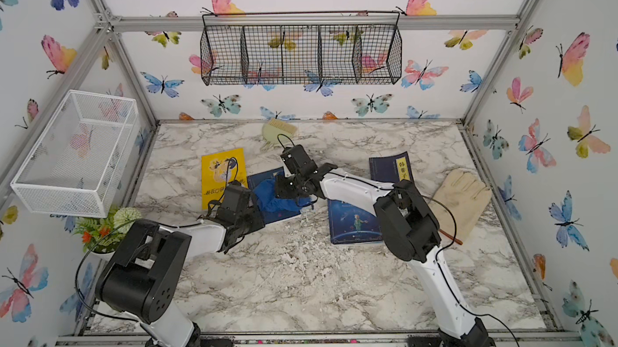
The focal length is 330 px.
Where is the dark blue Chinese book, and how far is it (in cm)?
(252, 181), 105.0 cm
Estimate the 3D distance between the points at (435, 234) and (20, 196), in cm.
77.0
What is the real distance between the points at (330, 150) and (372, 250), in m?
0.378
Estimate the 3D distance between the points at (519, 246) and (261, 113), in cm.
93.6
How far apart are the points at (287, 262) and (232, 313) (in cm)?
18.6
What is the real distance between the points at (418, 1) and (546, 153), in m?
0.540
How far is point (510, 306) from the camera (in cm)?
82.9
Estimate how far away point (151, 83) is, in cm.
114.0
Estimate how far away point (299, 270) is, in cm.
88.6
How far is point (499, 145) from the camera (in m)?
1.089
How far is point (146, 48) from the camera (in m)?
1.028
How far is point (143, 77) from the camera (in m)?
1.118
